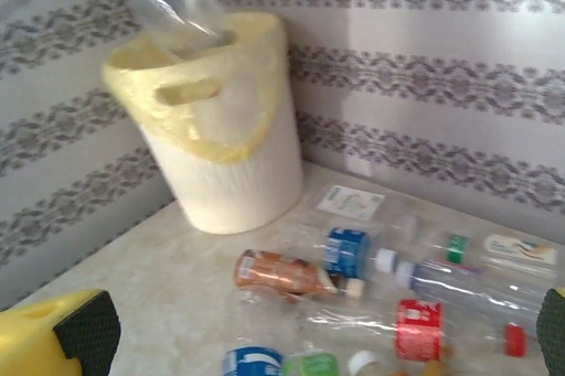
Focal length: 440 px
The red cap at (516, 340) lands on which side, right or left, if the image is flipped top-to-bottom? right
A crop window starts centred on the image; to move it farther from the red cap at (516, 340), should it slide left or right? left
